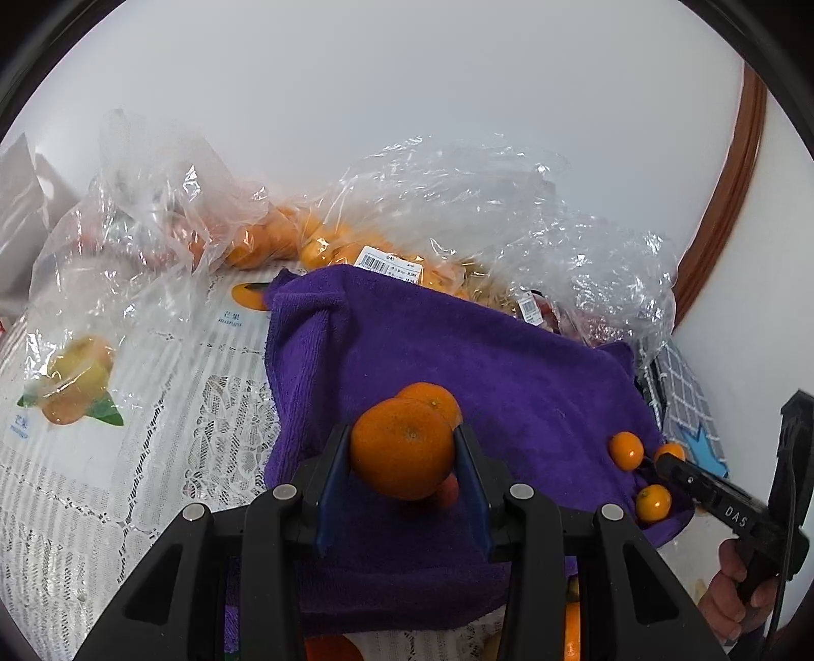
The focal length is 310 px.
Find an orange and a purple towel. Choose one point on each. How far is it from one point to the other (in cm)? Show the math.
Orange: pixel (402, 450), depth: about 10.3 cm
Purple towel: pixel (544, 400), depth: about 24.9 cm
Offset in the image plane: about 12.3 cm
Depth offset = 24.9 - 10.3 = 14.6 cm
Distance = sqrt(offset in the image plane^2 + depth offset^2) = sqrt(12.3^2 + 14.6^2) = 19.1 cm
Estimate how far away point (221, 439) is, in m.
0.13
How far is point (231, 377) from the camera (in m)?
0.16
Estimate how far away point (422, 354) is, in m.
0.23
